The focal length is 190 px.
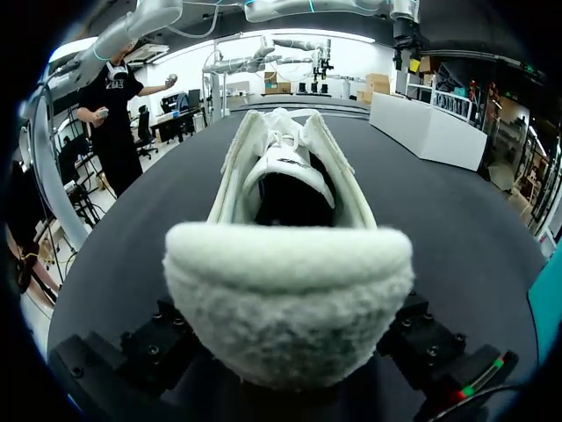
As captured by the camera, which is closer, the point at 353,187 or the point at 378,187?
the point at 353,187

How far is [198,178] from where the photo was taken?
27.6 cm

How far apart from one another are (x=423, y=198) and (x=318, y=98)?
6.416 ft

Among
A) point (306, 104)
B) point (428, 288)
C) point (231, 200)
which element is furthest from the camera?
point (306, 104)

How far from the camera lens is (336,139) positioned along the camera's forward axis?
440 millimetres

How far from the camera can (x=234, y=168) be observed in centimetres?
9.5

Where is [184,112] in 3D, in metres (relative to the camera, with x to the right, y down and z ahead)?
(-1.265, -1.206, 1.608)

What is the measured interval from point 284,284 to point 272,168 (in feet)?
0.243

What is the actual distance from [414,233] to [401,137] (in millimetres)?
407

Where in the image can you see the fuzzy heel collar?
[287,299]

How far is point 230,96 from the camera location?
339.2cm

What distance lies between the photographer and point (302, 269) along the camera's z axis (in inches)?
1.65

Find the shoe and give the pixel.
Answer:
(285,198)

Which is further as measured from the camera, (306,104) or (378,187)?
(306,104)

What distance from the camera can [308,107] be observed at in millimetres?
1021

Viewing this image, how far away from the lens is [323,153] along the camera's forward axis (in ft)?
0.343

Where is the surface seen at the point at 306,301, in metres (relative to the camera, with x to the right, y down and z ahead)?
(0.003, 0.021, 0.042)

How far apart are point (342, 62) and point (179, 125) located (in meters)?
3.688

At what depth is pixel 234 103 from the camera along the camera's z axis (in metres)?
3.480
